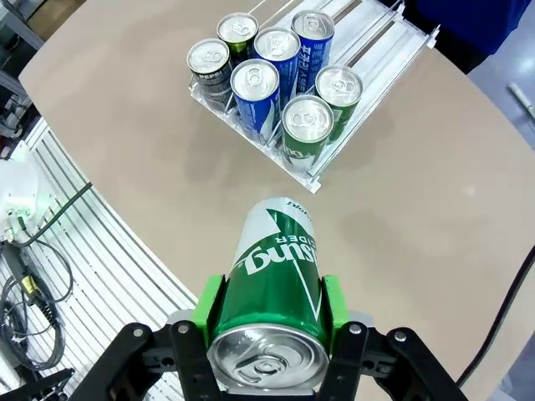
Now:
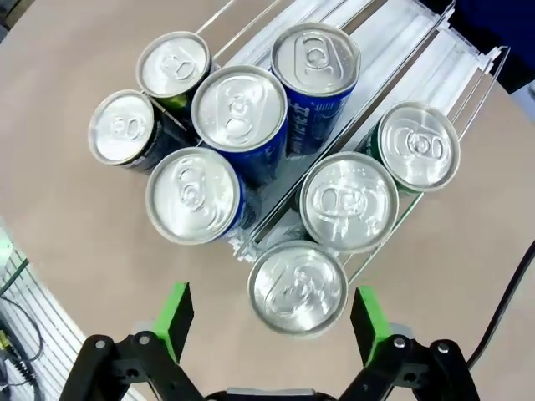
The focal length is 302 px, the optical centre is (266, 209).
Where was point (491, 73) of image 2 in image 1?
[435, 46]
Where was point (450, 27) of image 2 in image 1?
[404, 19]
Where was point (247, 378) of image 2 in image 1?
hidden
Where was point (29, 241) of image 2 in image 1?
[92, 165]
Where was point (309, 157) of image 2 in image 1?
hidden
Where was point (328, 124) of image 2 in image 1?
[320, 63]
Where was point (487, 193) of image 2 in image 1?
[435, 122]
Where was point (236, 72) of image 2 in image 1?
[275, 30]
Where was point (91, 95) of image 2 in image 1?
[154, 61]
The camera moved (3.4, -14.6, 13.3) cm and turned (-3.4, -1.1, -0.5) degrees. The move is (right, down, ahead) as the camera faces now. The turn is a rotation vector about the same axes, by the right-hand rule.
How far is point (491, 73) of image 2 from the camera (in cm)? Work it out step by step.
Match in image 1: (435, 46)
Lens distortion: too large to triangulate
Estimated depth ≈ 28.2 cm
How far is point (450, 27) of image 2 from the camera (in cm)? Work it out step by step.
Match in image 1: (404, 19)
Lens distortion: too large to triangulate
Estimated depth ≈ 28.0 cm
